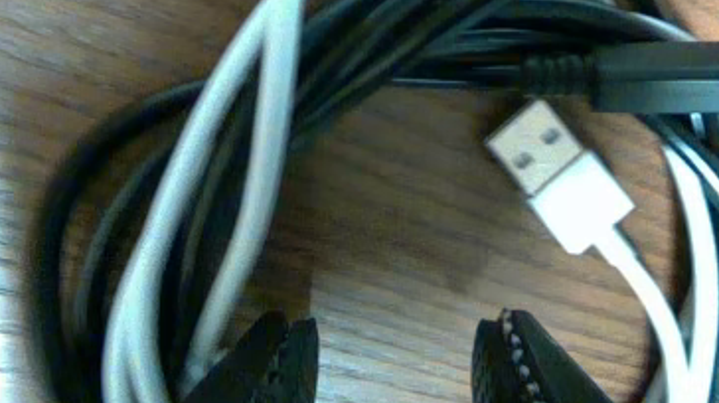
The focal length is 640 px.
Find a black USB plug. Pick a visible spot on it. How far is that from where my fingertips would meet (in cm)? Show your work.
Where the fingertips would meet: pixel (391, 348), depth ~ 9.5 cm
Black USB plug: pixel (658, 78), depth ~ 8.9 cm
Ahead = object depth - fingertip depth = 8.9 - 9.5 = -0.6 cm
Right of the fingertips ~ 3.7 cm
Down from the fingertips ~ -4.0 cm
Distance = sqrt(ahead**2 + right**2 + down**2) = sqrt((-0.6)**2 + 3.7**2 + (-4.0)**2) = 5.5 cm
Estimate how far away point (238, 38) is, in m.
0.087
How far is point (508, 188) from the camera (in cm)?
11.0
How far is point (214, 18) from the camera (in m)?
0.093
